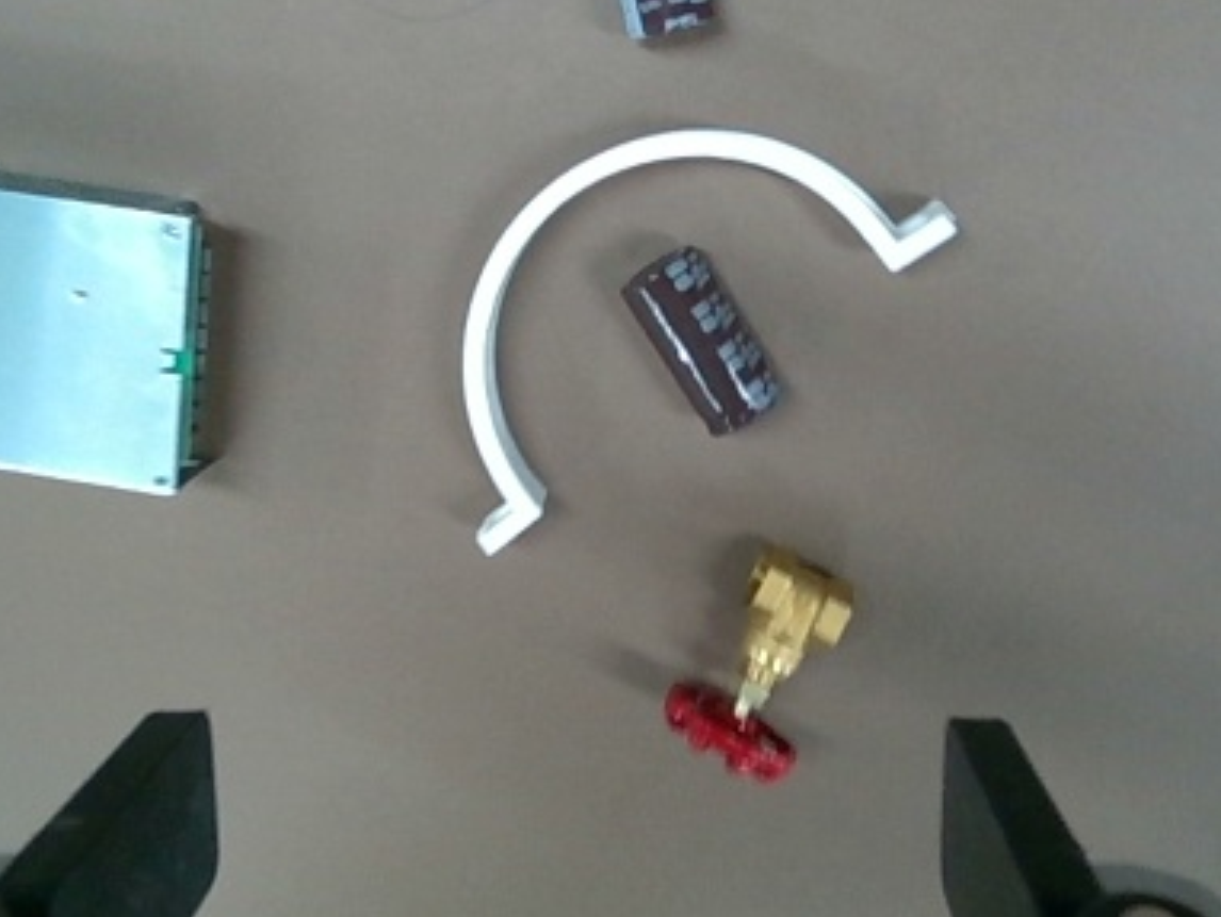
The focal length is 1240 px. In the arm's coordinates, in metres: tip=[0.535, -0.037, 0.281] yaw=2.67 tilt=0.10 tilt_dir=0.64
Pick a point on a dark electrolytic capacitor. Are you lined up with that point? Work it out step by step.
Dark electrolytic capacitor: pixel (679, 301)
Spot straight below the gripper: (658, 363)
Error right in the image: about 0.008 m
Error up in the image: about 0.023 m
Image right, in the arm's axes = (cos(yaw), sin(yaw)) = (cos(2.67), sin(2.67)) = (-0.891, 0.454)
Image up, in the arm's axes = (-sin(yaw), cos(yaw)) = (-0.454, -0.891)
Move = error right * image right + error up * image up = 0.008 * (-0.891, 0.454) + 0.023 * (-0.454, -0.891) = (-0.018, -0.017) m
Goal = tip + move = (0.535, -0.037) + (-0.018, -0.017) = (0.517, -0.054) m
Distance to move = sqrt((-0.018)^2 + (-0.017)^2) = 0.025 m
Lined up (within 0.02 m)? 0.025 >= 0.02, so no
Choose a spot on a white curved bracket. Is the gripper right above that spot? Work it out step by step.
White curved bracket: pixel (906, 241)
Spot straight below the gripper: (658, 363)
Error right in the image: about 0.083 m
Error up in the image: about 0.042 m
Image right, in the arm's axes = (cos(yaw), sin(yaw)) = (cos(2.67), sin(2.67)) = (-0.891, 0.454)
Image up, in the arm's axes = (-sin(yaw), cos(yaw)) = (-0.454, -0.891)
Move = error right * image right + error up * image up = 0.083 * (-0.891, 0.454) + 0.042 * (-0.454, -0.891) = (-0.093, 0.000) m
Goal = tip + move = (0.535, -0.037) + (-0.093, 0.000) = (0.442, -0.037) m
Distance to move = sqrt((-0.093)^2 + 0.000^2) = 0.093 m
Lined up (within 0.02 m)? 0.093 >= 0.02, so no
